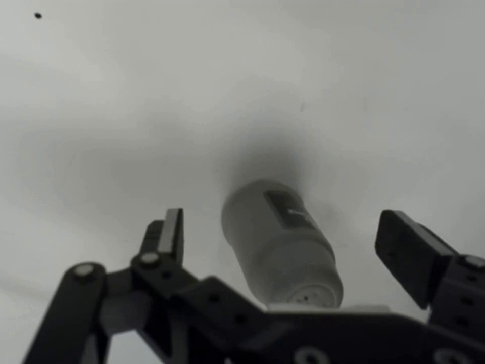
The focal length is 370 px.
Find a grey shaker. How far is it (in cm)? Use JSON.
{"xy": [278, 253], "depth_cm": 13.5}
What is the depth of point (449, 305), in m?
0.091
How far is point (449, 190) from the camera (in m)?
0.193
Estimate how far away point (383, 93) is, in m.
0.170
